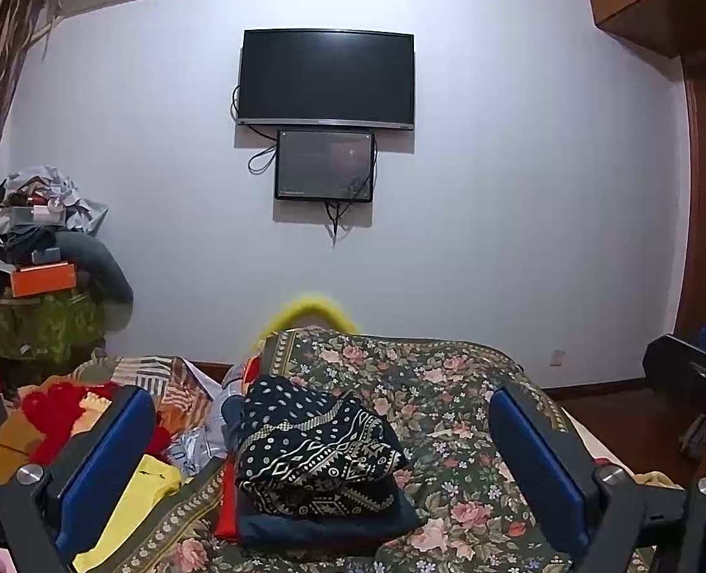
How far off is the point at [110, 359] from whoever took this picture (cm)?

108.1

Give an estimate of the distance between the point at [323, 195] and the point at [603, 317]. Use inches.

62.4

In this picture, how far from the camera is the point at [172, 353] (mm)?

1712

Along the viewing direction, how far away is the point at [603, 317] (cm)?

183.8

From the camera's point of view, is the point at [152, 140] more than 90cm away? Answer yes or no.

yes

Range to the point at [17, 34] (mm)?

1153

